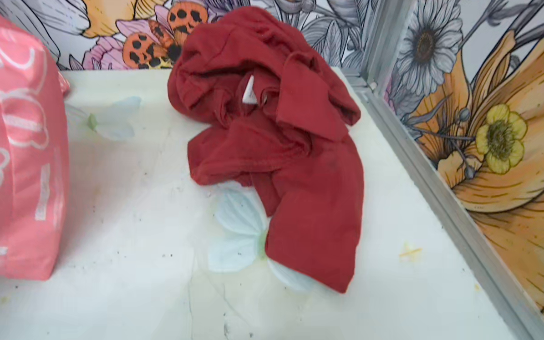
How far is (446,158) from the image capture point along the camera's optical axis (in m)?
0.391

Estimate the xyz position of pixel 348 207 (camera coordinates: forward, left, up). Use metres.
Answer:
(0.224, -0.057, -0.027)

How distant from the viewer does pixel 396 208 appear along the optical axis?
29.1cm

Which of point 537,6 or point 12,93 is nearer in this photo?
point 12,93

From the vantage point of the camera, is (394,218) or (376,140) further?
(376,140)

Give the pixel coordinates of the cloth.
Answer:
(271, 130)

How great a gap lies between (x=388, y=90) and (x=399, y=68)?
39 millimetres

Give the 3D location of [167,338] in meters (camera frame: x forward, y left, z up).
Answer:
(0.197, 0.069, -0.105)

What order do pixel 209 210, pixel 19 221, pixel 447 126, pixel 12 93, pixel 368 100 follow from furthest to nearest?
pixel 368 100
pixel 447 126
pixel 209 210
pixel 19 221
pixel 12 93

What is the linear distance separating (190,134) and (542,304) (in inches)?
15.04

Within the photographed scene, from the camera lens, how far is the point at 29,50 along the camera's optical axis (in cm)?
16.6

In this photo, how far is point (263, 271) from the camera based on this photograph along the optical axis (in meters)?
0.236

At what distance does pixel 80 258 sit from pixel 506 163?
400 millimetres

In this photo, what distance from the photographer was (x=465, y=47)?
0.359m

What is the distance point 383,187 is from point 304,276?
0.425 ft

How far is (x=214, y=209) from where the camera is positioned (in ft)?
0.903

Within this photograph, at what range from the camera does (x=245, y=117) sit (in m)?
0.269

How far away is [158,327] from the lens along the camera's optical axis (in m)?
0.200
